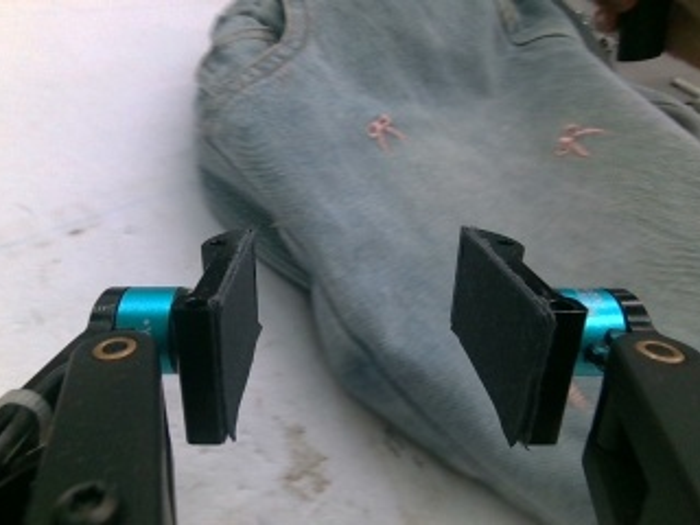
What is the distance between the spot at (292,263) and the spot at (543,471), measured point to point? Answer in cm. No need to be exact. 11 centimetres.
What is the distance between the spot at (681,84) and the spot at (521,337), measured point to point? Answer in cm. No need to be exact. 364 centimetres.
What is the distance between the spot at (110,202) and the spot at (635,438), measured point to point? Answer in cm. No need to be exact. 19 centimetres.
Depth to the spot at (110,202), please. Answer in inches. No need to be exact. 7 inches.
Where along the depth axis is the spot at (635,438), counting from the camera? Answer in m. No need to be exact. 0.07 metres.
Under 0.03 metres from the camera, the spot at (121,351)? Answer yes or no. No.
